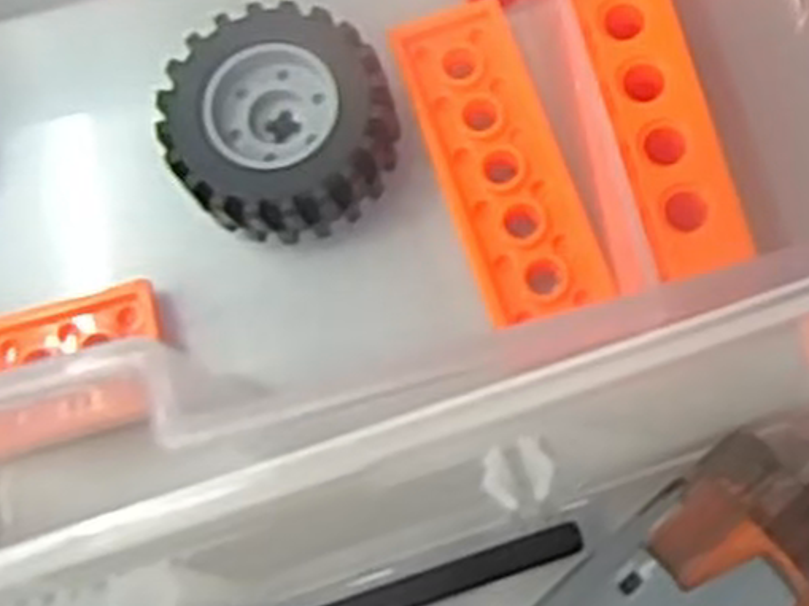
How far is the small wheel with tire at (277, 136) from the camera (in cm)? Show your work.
Opposite edges: (154, 125), (400, 125)
Physical size ≈ 3.3 cm
Apparent size = 400 − 154 = 246 px
Focal length ≈ 1230 px
Distance from the camera = focal length × physical size ÷ apparent size = 1230 × 3.3 ÷ 246 = 16.5 cm
